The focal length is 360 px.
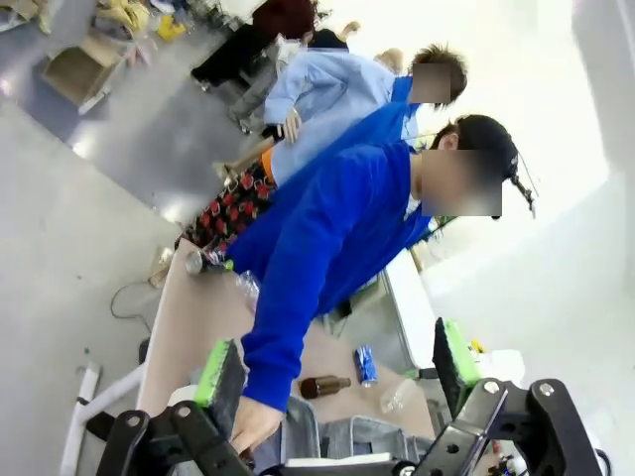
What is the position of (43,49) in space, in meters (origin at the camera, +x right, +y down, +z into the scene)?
(-1.861, -1.318, 1.652)

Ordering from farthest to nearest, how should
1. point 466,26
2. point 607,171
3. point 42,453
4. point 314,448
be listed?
1. point 466,26
2. point 607,171
3. point 42,453
4. point 314,448

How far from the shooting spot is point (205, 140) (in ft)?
9.345

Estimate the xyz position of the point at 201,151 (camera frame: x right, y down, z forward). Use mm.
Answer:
(-919, -732, 2692)

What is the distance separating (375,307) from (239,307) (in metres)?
2.021

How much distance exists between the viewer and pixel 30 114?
4.656 ft

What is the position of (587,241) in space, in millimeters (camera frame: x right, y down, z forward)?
(1905, -15, 2037)

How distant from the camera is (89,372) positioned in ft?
3.558

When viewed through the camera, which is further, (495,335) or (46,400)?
(495,335)

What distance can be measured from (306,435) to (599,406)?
10.554 feet

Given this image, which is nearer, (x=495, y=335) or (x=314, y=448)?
(x=314, y=448)

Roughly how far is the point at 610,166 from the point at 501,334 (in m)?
1.597

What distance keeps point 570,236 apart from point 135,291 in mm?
2607

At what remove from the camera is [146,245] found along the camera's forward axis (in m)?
1.734

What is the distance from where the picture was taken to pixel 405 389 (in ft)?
3.797

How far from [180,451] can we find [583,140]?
2.646 meters

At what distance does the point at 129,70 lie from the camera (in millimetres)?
2416

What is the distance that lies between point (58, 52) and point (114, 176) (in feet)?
2.868

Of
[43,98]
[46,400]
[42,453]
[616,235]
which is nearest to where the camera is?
[42,453]

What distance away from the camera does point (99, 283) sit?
1380 mm

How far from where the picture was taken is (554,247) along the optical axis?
2.067 meters

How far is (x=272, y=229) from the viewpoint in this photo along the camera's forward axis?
36.33 inches

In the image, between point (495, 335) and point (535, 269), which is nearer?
point (535, 269)
